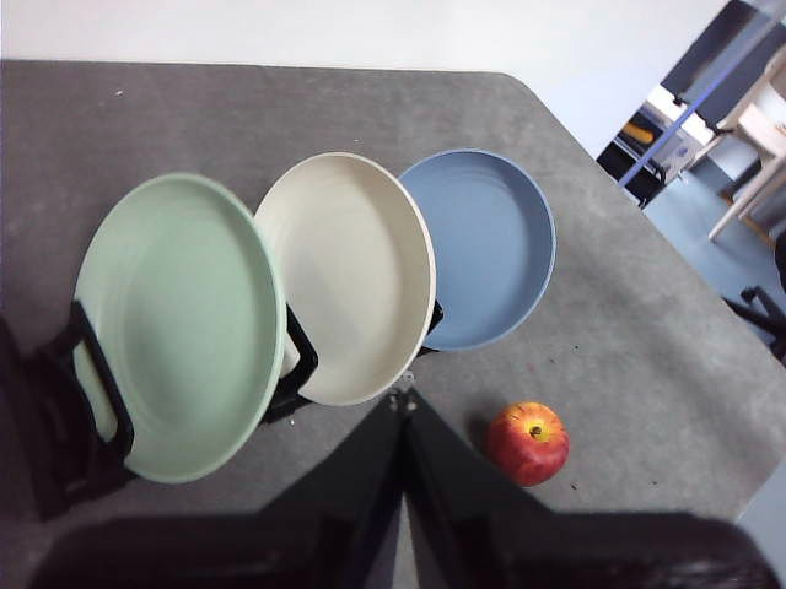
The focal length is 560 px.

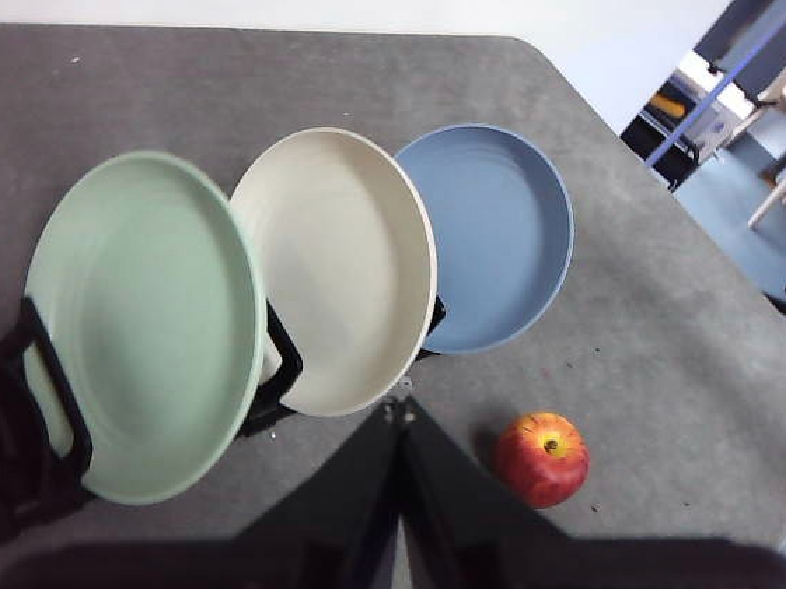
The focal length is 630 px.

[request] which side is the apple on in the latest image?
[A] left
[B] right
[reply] B
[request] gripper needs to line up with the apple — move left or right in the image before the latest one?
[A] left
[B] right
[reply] B
